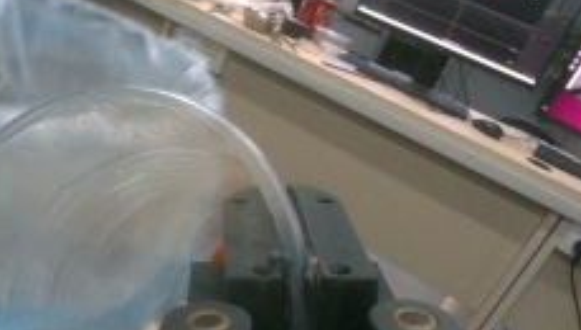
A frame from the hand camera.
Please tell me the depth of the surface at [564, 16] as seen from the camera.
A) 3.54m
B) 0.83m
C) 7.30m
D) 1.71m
D
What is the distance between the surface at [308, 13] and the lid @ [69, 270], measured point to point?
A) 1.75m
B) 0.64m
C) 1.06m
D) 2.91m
A
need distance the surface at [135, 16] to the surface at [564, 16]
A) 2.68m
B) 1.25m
B
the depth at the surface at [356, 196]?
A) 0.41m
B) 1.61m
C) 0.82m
B
